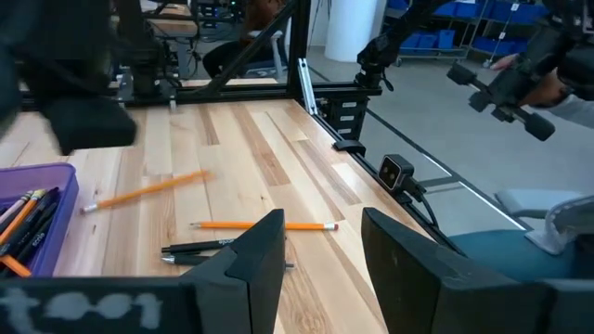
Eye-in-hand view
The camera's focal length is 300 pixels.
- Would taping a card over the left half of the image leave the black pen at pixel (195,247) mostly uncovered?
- no
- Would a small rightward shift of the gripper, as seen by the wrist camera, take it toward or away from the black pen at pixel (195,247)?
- away from
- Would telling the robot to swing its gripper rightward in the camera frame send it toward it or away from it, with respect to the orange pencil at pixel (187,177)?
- away from it
